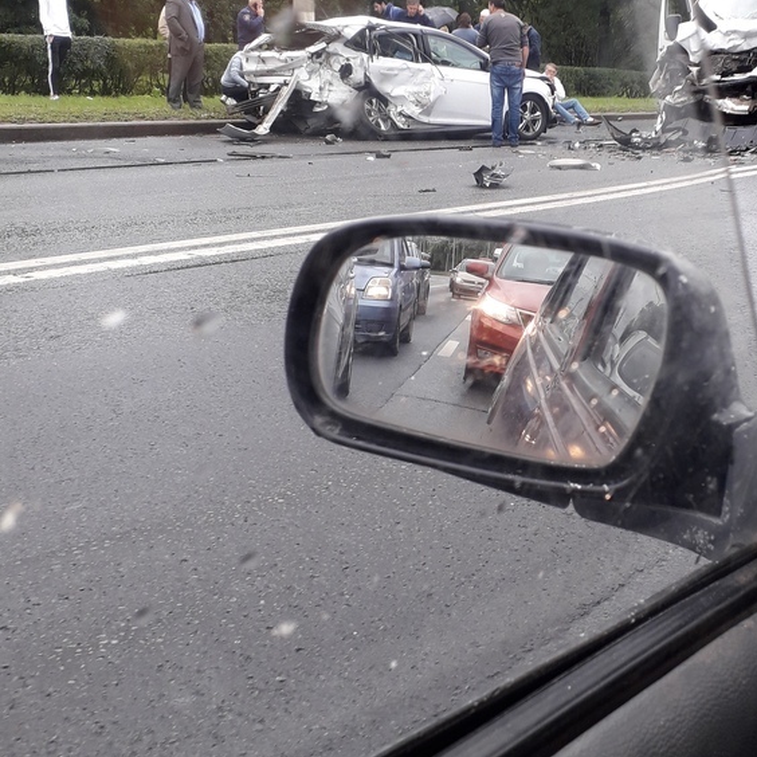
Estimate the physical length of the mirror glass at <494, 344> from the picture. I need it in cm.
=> 16.3
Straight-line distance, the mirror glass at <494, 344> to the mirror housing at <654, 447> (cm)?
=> 10.0
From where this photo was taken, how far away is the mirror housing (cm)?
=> 71.4
